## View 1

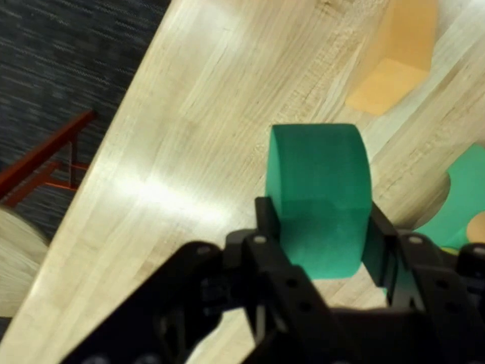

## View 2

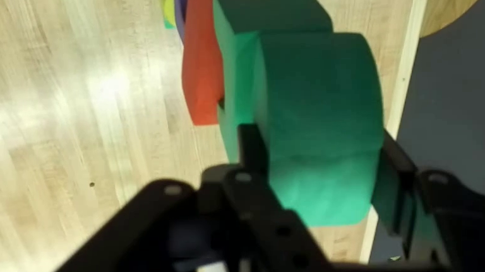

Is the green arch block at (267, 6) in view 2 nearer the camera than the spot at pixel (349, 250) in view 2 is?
yes
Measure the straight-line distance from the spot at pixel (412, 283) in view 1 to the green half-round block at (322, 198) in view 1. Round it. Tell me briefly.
They're about 2 inches apart.
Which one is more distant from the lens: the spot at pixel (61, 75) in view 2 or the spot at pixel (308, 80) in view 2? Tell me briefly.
Farther: the spot at pixel (61, 75) in view 2
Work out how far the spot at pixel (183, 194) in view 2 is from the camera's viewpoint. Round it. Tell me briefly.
Its depth is about 5 inches.
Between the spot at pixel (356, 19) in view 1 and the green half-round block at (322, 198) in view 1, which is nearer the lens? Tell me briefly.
The green half-round block at (322, 198) in view 1 sits closer.
